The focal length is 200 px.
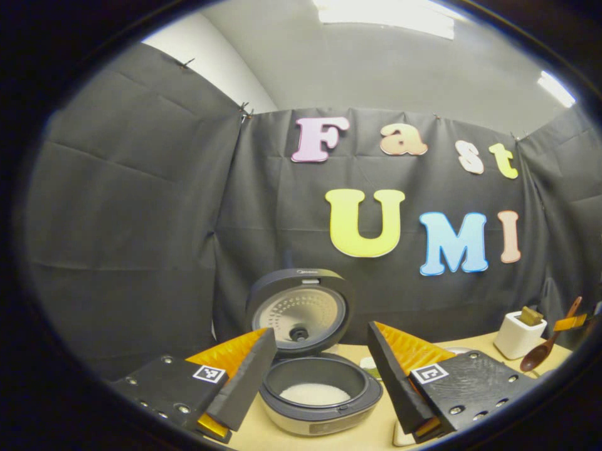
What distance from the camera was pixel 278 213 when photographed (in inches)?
35.75

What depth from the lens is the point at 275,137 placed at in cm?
103.6

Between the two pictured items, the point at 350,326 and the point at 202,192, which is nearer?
the point at 350,326

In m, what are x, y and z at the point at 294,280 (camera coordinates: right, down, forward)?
(-0.013, 0.112, 0.349)

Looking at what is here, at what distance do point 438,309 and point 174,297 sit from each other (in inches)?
44.27

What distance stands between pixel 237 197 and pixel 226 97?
30.95 inches

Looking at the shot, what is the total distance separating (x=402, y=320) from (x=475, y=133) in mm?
1322

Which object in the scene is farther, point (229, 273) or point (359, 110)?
point (359, 110)

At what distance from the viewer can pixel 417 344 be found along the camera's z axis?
0.092m

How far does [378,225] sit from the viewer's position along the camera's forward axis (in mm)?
803

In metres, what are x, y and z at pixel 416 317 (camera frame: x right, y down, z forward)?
(0.492, 0.459, 0.680)

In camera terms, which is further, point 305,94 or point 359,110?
point 305,94

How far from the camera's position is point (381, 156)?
0.882 metres

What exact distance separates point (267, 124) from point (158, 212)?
33.34 inches

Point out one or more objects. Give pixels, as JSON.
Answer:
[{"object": "rice cooker", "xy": [313, 391]}]

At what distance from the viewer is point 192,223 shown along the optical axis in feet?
2.629

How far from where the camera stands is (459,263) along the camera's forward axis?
0.672m

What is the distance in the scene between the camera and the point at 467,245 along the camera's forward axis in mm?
672
